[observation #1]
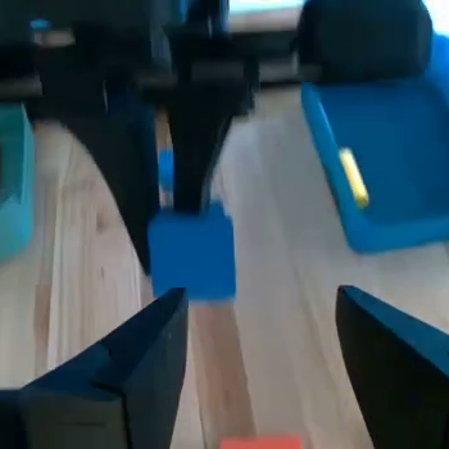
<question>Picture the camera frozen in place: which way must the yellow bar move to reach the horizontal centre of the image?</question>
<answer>Left</answer>
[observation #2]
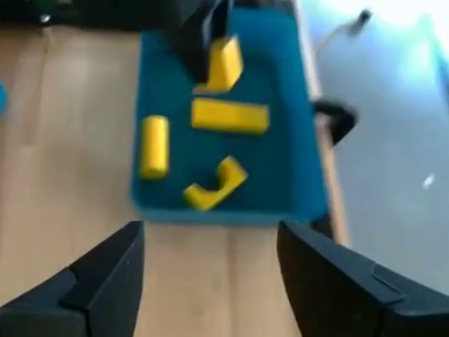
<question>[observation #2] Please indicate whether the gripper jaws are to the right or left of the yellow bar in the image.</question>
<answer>Right</answer>
